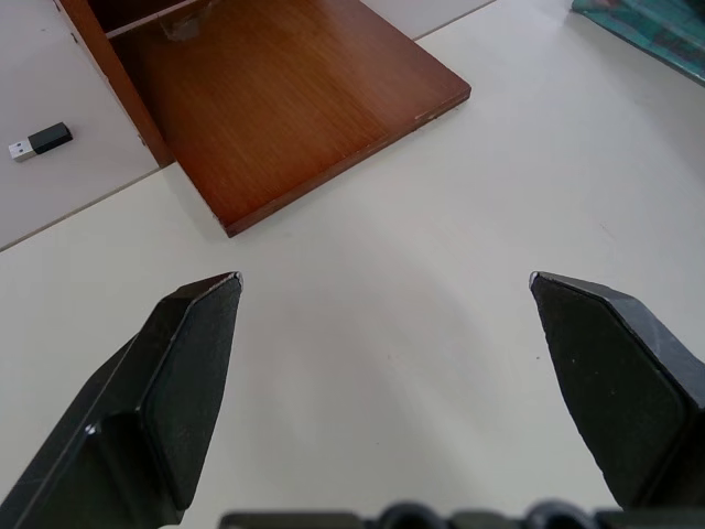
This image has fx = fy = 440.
Q: Estimate the camera's range to pixel (294, 162). Tell me briefly.
A: 235 mm from the camera.
Q: From where the camera is, is the small USB stick the more distant one compared to pixel (104, 389)? Yes or no? It may not be in the frame, in which case answer NOT_FOUND.
A: Yes
Q: Let me know whether pixel (372, 360) is farther from the camera than 400 mm. Yes or no?
A: No
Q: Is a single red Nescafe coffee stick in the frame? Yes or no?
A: No
